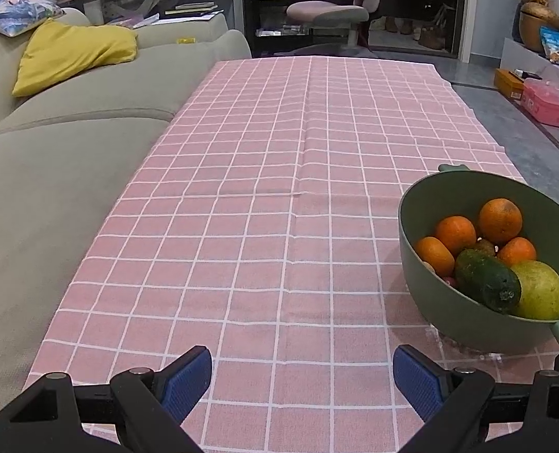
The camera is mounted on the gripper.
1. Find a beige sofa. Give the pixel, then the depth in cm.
(16, 164), 62 centimetres
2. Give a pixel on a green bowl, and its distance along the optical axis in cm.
(418, 226), 35 centimetres
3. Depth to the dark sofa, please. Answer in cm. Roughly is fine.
No dark sofa visible.
